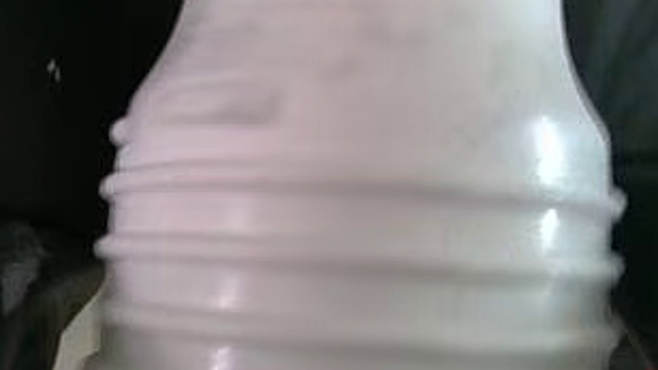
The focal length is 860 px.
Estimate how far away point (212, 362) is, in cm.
6.4
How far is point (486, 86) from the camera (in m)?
0.07
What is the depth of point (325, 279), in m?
0.07
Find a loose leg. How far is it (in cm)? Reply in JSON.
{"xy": [377, 101], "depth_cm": 6.5}
